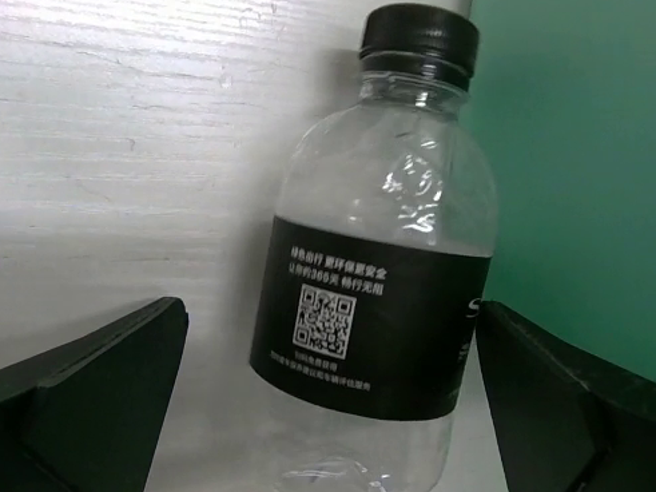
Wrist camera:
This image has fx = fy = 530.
> The white table at [90, 127]: less than 100 mm from camera?
A) No
B) Yes
A
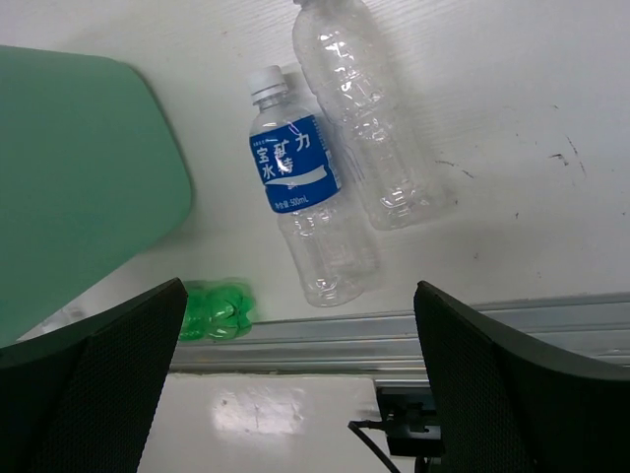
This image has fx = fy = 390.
> The unlabelled bottle at [369, 128]: less than 700 mm from camera?
A) No
B) Yes
B
